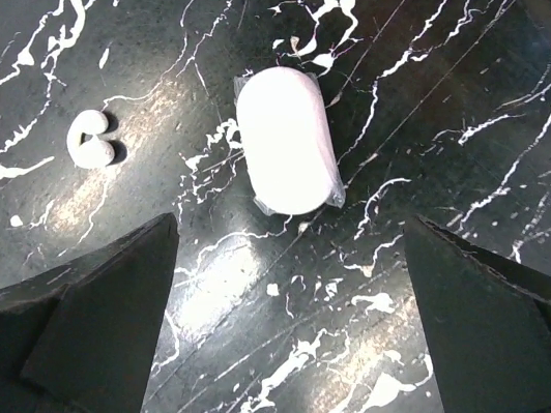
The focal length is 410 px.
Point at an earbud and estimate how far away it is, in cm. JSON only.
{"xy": [95, 153], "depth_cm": 19.3}
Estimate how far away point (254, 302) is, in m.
0.209
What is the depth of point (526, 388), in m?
0.070
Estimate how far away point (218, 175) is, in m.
0.203
